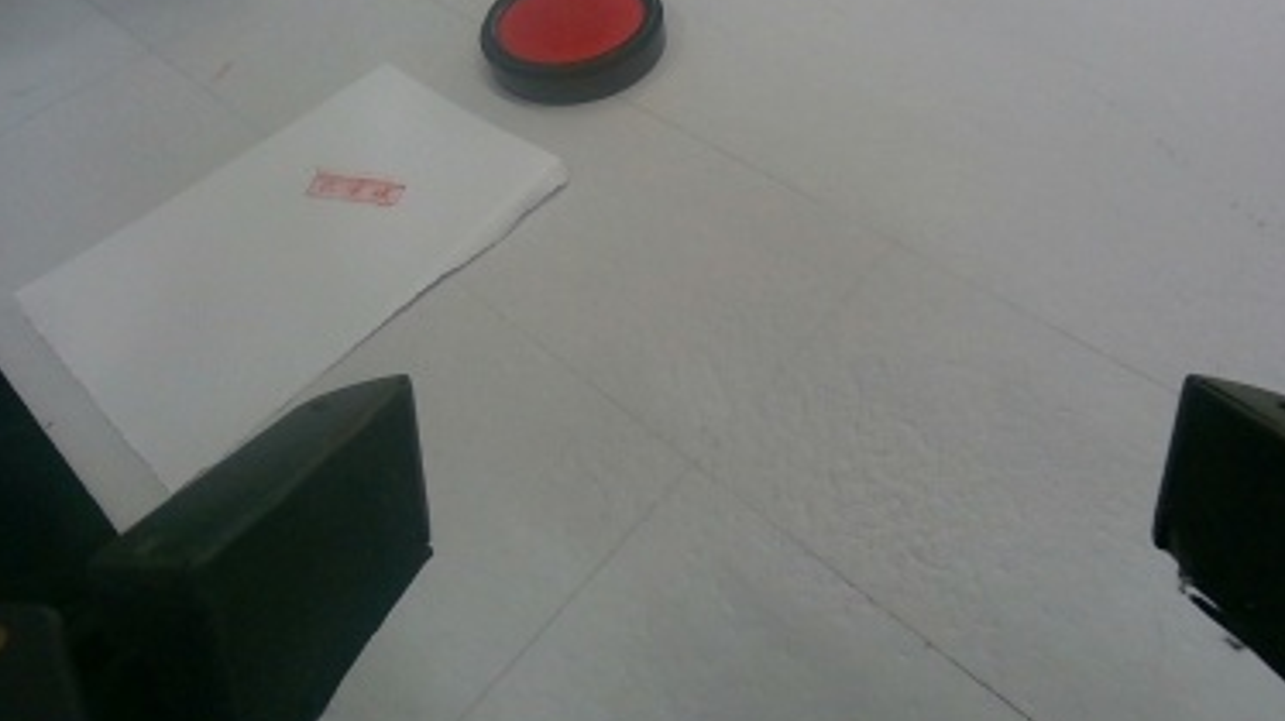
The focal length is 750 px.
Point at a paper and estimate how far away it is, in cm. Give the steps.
Pixel: (207, 310)
Endpoints: (94, 396), (458, 109)
Size in pixels = √((458 − 94)² + (396 − 109)²) = 464 px
True size ≈ 14.5 cm
Depth = focal length × true size / size in pixels = 750 × 14.5 / 464 = 23.4 cm
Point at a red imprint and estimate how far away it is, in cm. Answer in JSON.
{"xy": [334, 187], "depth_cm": 25.5}
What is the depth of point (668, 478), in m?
0.188
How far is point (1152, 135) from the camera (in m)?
0.239
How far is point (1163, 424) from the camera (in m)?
0.186
